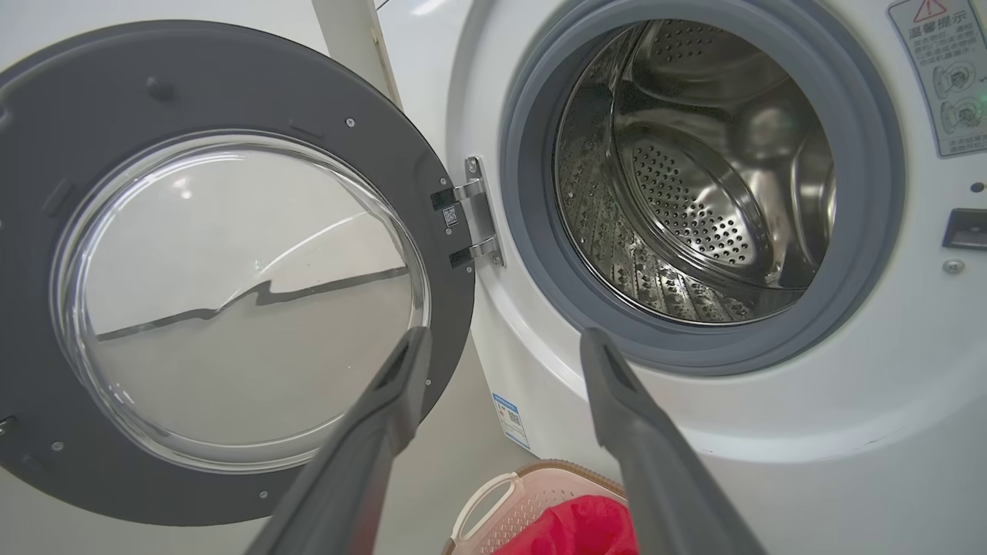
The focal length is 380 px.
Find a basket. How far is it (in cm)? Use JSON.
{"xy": [500, 509], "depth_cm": 43.9}
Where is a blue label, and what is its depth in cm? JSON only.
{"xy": [510, 419], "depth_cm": 61.6}
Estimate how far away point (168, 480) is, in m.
0.328
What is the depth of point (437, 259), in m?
0.422
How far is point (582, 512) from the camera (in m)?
0.401
